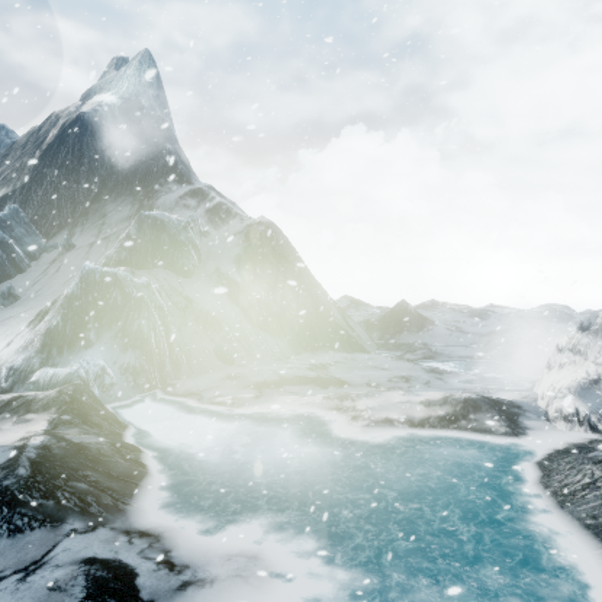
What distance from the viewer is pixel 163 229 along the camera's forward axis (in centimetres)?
3293

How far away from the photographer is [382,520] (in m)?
9.90

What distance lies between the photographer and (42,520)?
885cm

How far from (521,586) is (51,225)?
43.1 metres

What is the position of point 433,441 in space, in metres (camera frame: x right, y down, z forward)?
(4.20, 4.44, 14.73)

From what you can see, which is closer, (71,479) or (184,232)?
(71,479)

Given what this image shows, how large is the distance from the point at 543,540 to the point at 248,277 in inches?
1075

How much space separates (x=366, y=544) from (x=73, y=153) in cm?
4690

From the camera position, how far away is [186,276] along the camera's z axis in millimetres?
32331

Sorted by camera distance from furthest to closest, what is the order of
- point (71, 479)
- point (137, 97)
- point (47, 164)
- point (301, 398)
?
1. point (137, 97)
2. point (47, 164)
3. point (301, 398)
4. point (71, 479)

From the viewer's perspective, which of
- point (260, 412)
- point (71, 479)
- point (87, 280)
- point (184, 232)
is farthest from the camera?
point (184, 232)

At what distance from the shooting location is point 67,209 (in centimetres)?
4211

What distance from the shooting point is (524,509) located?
10071mm

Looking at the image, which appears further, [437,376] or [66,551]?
[437,376]

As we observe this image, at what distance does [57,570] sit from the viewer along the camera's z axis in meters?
7.30

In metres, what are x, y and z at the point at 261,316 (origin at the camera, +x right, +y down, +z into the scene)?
(-2.63, 1.06, 31.95)

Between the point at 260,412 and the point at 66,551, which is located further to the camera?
the point at 260,412

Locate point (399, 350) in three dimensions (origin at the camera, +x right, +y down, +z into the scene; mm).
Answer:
(7869, 3884, 36709)

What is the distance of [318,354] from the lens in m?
31.9

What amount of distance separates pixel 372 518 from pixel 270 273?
2607 cm

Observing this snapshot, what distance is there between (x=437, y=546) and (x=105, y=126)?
51.2 m

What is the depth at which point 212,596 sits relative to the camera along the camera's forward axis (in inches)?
279

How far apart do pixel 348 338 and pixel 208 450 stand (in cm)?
2200
